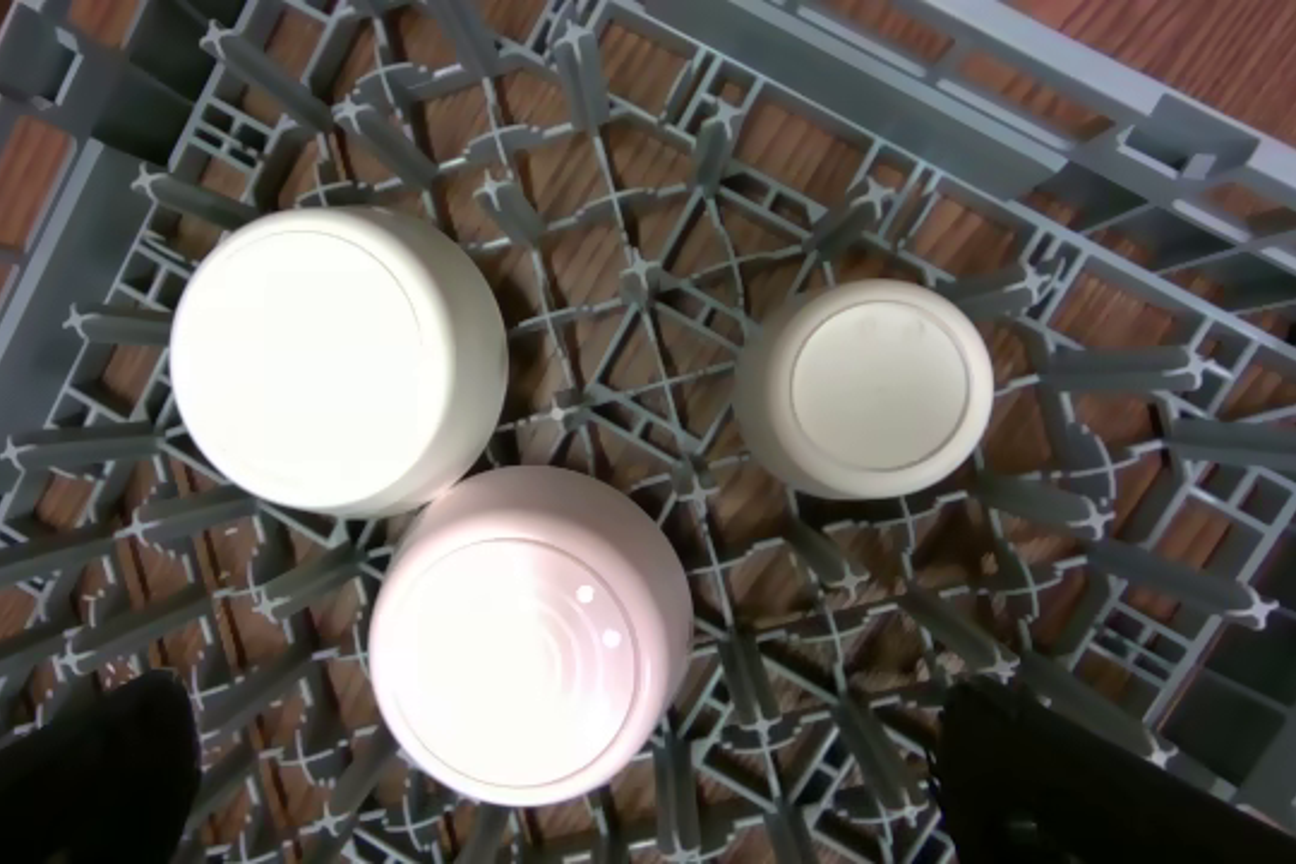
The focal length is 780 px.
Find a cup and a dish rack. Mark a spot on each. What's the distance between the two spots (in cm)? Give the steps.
Cup: pixel (339, 337), depth: about 25.0 cm
Dish rack: pixel (301, 97), depth: about 30.9 cm
Difference across the image: about 10.8 cm
Depth difference = 30.9 - 25.0 = 5.9 cm
Straight-line distance = sqrt(difference across the image^2 + depth difference^2) = sqrt(10.8^2 + 5.9^2) = 12.3 cm
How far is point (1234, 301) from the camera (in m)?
0.296
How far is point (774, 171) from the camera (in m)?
0.328
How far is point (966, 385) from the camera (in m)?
0.198
